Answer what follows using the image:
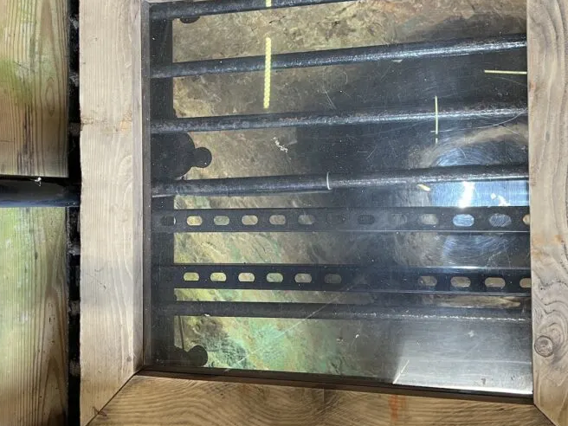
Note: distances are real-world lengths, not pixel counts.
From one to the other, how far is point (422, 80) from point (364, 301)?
0.41 metres

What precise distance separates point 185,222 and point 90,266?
7.7 inches

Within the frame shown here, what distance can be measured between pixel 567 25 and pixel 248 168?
2.02 feet

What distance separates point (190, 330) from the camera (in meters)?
1.20

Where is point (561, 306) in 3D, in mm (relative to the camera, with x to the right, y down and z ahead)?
(425, 144, 890)

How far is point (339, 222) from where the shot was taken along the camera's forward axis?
3.59 ft

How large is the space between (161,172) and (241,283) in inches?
10.5

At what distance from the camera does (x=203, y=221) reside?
1194 millimetres

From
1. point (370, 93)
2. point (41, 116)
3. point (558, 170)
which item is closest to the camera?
point (558, 170)

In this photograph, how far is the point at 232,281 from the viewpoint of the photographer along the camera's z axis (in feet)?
3.88

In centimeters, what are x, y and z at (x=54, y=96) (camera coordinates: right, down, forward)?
(-49, -25, 127)

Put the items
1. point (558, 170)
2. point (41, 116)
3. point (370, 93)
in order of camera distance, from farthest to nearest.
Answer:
1. point (41, 116)
2. point (370, 93)
3. point (558, 170)

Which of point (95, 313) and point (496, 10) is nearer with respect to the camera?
point (496, 10)

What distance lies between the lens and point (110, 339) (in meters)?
1.15

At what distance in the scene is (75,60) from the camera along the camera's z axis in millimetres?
1288

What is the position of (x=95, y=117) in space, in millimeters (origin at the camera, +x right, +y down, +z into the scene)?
(-358, -184, 1143)

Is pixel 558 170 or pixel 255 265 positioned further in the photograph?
pixel 255 265

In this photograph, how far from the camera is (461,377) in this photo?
1012 millimetres

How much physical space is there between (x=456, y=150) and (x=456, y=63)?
151 mm

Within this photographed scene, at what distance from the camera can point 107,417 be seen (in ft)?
3.76

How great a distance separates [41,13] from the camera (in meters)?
1.24

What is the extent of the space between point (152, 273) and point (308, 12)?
1.92 ft
